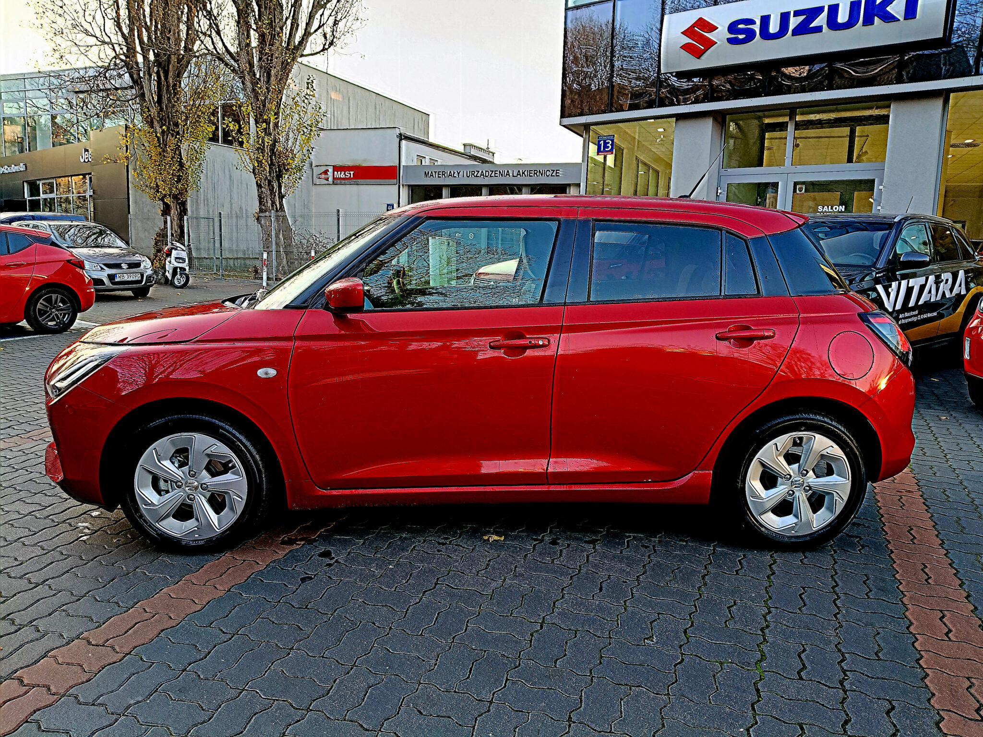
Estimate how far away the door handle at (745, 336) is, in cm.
291.5
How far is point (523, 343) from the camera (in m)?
2.859
